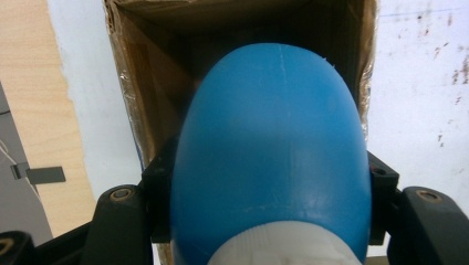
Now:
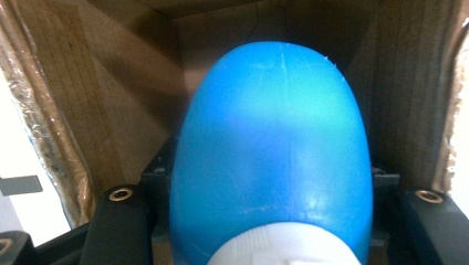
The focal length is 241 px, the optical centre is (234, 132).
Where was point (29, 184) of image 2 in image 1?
[54, 175]
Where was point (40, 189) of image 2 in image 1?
[63, 179]
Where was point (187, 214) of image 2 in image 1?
moved
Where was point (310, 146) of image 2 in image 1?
moved
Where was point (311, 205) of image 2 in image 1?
moved
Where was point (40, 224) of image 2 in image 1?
[61, 212]
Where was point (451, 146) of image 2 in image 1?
[383, 131]
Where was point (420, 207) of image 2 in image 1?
on the gripper
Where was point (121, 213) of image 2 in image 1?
on the gripper
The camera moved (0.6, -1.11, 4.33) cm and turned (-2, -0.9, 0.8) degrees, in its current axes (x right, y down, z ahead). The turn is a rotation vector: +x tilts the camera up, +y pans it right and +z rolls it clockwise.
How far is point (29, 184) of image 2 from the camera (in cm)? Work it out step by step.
In image 1: (54, 175)
Lens distortion: small
Without the rotation = (54, 175) rotated by (2, 0.9, -0.8) degrees = (61, 168)
Shift in x = 61 - 29 = 32 px
Pixels from centre = 61 - 234 = -173 px
Depth = (focal length * move right - pixels from centre * move ahead) / shift = (241 * 0.6 - (-173) * 4.33) / 32 = (144.6 - (-749.09)) / 32 = 893.69 / 32 = 27.9 cm
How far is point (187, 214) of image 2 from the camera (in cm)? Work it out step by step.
In image 1: it moved, so can't triangulate
Estimated depth ~ 6.7 cm
